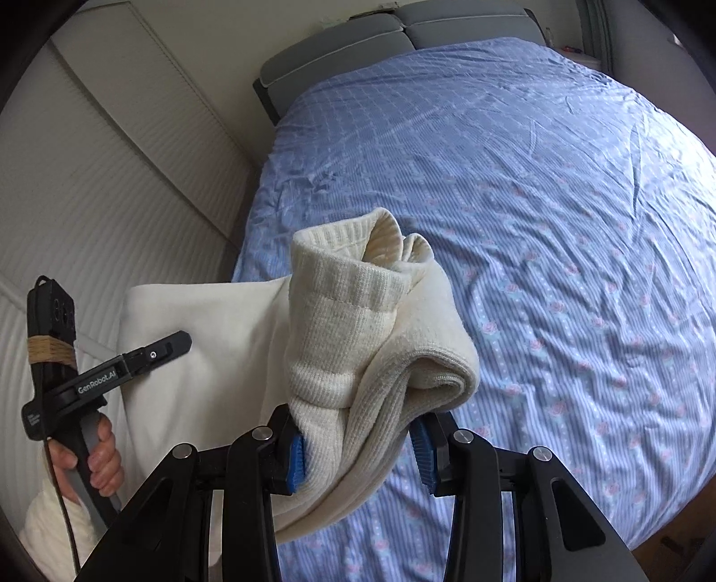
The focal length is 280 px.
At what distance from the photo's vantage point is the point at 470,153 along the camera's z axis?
1.612 ft

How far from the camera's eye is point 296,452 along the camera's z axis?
0.075 m

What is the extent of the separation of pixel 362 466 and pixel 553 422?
0.945 feet

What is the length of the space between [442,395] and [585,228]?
43.9 centimetres

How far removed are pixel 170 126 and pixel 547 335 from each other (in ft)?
6.056

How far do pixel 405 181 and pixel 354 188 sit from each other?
119mm

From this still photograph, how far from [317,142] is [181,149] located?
94.7 centimetres

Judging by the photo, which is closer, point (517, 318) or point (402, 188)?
point (517, 318)

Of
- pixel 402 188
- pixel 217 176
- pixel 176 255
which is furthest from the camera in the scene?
pixel 217 176

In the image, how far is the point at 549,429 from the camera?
0.246m

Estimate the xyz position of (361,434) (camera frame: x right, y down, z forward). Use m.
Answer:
(0.000, 0.042, 0.085)

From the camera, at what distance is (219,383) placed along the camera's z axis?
6.98 inches

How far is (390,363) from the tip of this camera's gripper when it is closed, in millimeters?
55

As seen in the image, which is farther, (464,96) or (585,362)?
(464,96)

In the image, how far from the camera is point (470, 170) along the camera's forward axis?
466mm

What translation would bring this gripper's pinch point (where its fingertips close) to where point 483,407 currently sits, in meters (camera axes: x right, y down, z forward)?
(0.144, 0.082, 0.163)

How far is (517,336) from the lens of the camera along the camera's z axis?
31.0 centimetres

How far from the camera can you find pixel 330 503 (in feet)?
0.295

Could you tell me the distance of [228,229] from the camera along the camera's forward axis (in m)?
1.442

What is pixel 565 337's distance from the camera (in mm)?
280

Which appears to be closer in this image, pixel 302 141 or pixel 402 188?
pixel 402 188

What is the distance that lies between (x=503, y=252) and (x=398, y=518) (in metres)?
0.391

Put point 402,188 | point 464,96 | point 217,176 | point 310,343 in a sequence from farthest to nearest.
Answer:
point 217,176 > point 464,96 > point 402,188 > point 310,343

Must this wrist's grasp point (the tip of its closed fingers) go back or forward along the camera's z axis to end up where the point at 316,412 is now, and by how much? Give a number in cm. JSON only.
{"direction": "back", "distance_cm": 4.5}

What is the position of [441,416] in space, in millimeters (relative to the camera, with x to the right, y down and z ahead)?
(27, 37, 87)

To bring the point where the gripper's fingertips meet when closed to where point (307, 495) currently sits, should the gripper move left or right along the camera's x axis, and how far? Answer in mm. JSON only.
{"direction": "left", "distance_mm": 21}

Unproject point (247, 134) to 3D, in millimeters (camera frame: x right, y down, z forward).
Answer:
(-864, -1311, 1661)
